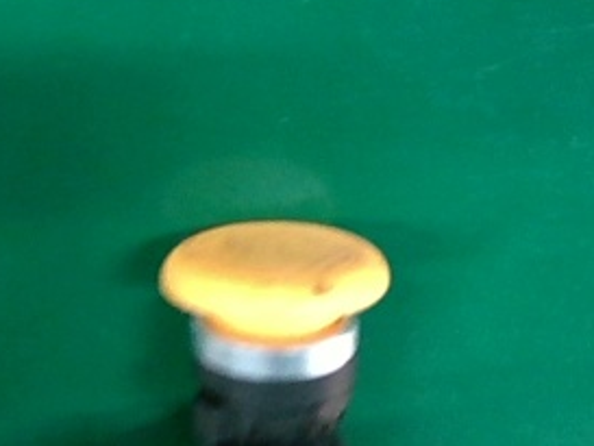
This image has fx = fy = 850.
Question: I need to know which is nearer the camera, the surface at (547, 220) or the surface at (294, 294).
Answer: surface at (294, 294)

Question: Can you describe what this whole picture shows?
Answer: A mushroom-shaped object with a yellow-orange cap, a silvery collar and a dark base sits against a plain green surface. The picture is a bit blurry, and the green background has a few faint marks.

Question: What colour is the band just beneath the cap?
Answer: The band is a silvery grey.

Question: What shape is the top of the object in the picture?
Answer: It is a wide, rounded mushroom-like cap that looks oval from this angle.

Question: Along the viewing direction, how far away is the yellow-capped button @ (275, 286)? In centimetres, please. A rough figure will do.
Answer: 14

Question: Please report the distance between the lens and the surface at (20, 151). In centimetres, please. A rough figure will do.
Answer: 15

